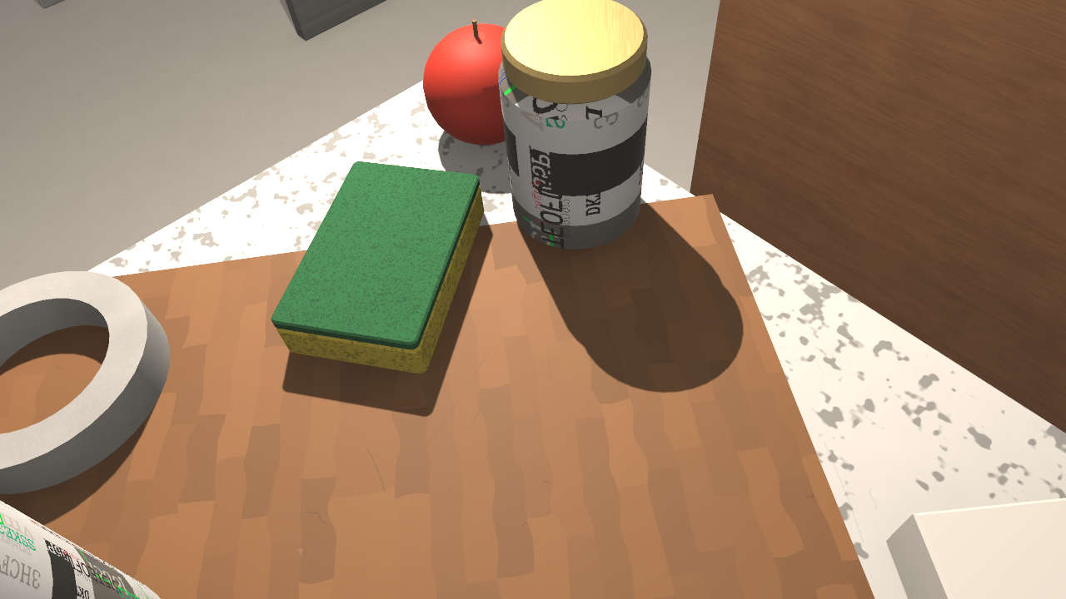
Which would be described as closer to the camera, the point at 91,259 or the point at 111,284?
the point at 111,284

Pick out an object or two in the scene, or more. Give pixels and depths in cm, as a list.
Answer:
- jar [575, 119]: 32.0 cm

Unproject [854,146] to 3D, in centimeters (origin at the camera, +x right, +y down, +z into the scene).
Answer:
(31.0, -14.7, 69.8)

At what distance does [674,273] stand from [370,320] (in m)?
0.159

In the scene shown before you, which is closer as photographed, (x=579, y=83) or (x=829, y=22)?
(x=579, y=83)

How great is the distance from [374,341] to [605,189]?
0.439ft

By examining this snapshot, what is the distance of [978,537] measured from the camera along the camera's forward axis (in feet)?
0.857

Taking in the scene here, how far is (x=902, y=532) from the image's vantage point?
27.9 centimetres

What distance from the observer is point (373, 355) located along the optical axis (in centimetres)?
34.8

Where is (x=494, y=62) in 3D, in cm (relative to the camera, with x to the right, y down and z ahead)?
(-2.2, -13.2, 40.3)

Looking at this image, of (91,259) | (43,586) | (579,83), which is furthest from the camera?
(91,259)

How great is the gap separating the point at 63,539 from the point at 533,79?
246mm

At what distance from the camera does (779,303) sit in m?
0.368

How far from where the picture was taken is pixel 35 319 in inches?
14.72

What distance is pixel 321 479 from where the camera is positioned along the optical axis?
32.5 centimetres

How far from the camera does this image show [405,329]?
1.106 ft

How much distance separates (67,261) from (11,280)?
103 mm

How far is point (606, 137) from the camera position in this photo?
13.05 inches
